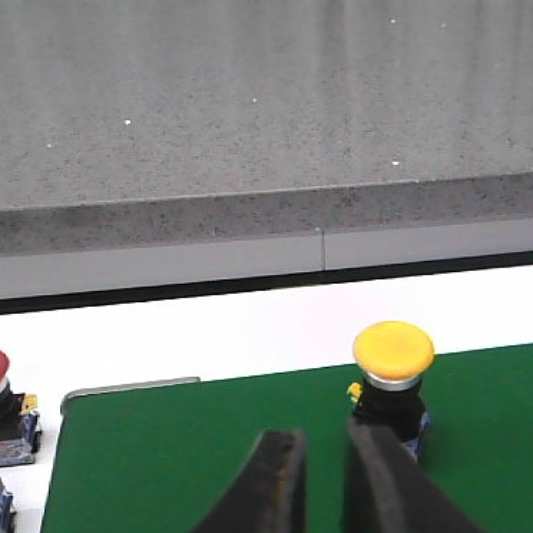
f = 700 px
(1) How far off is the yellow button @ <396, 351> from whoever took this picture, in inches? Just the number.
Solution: 13.2
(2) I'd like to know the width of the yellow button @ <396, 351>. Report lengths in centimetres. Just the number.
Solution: 3.8
